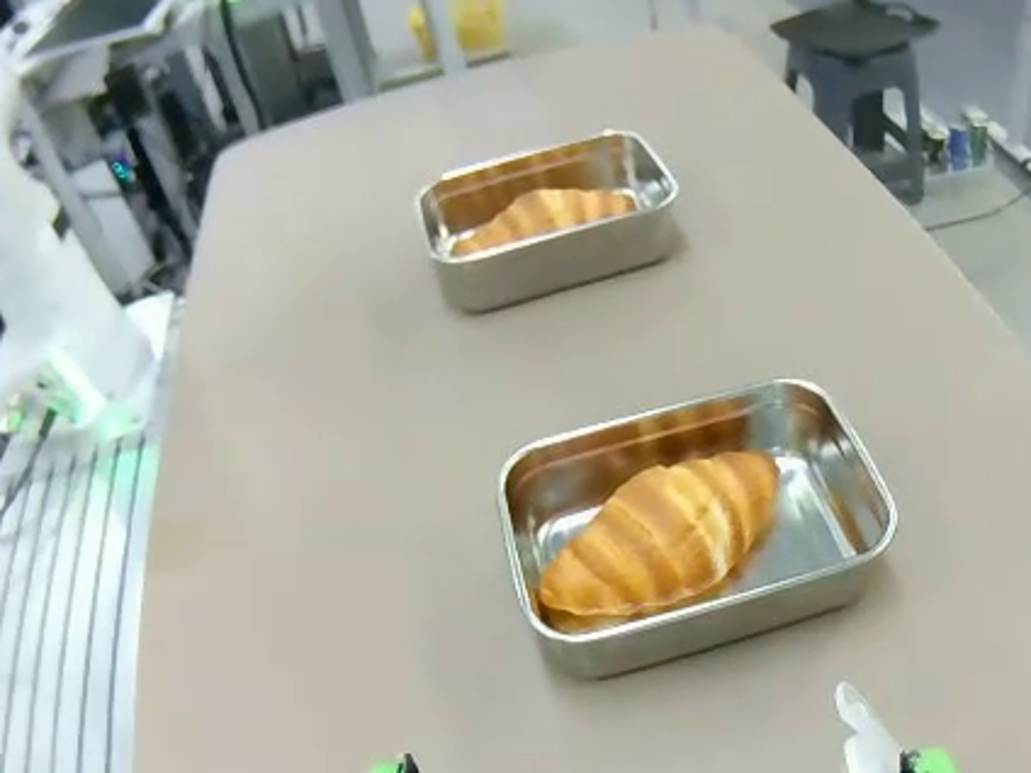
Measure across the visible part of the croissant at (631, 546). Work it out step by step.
Actual size ≈ 13.0 cm
Edges: (544, 576), (775, 499)
Apparent size = sqrt((775 - 544)^2 + (576 - 499)^2) = 243 px
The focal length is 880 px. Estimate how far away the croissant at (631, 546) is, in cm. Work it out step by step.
Depth = focal length * actual size / apparent size = 880 * 13.0 / 243 = 47.1 cm
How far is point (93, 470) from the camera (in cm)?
79.2
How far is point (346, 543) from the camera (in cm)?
51.7
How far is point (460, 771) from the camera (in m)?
0.417
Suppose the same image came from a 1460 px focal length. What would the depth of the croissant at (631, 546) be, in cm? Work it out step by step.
Depth = focal length * actual size / apparent size = 1460 * 13.0 / 243 = 78.1 cm
